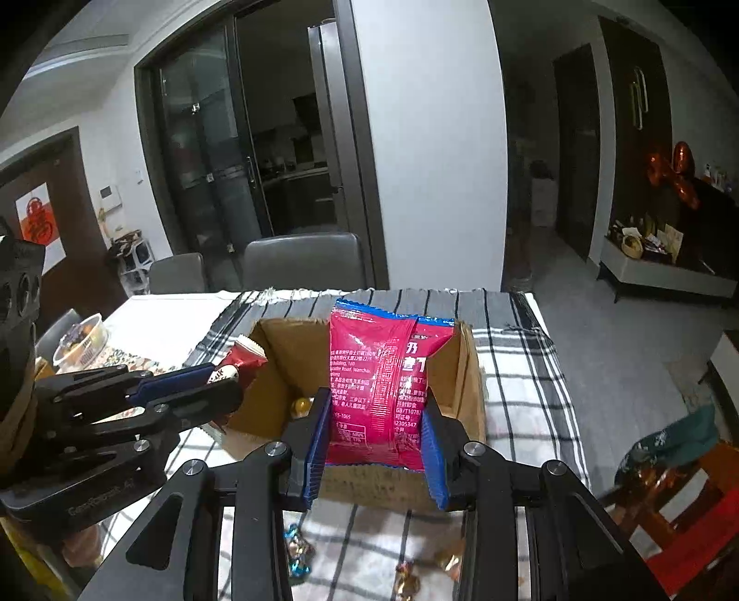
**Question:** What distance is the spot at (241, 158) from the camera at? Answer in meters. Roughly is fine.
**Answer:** Roughly 1.33m.

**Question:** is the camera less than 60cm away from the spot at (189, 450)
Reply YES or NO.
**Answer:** YES.

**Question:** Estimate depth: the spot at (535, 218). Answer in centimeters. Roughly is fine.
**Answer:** Around 281cm.

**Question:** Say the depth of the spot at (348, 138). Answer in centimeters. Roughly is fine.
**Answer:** Close to 119cm.

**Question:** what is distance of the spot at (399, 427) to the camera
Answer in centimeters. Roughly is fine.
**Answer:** About 10cm from the camera.

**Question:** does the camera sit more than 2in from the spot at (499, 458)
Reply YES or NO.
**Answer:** YES.

